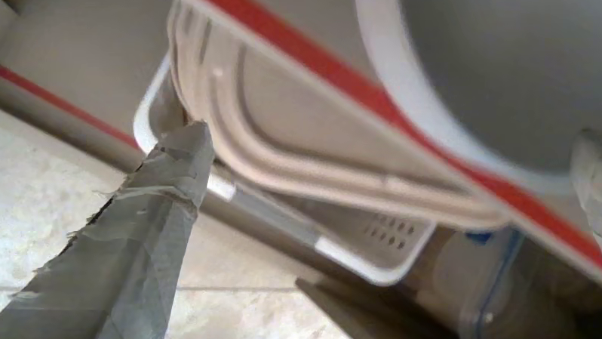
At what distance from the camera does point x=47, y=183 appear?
23.3 in
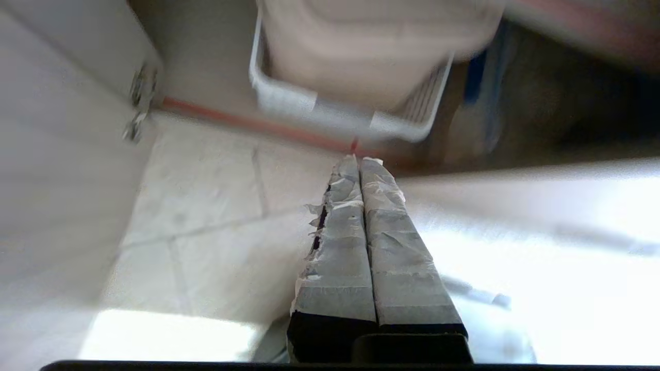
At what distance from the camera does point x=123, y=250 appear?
24.0 in
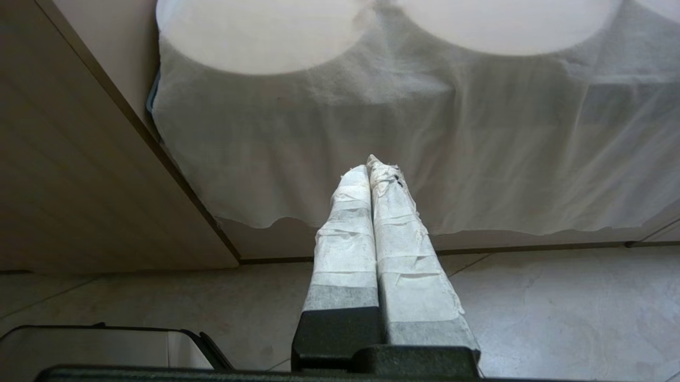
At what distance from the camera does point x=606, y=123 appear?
14.6 in
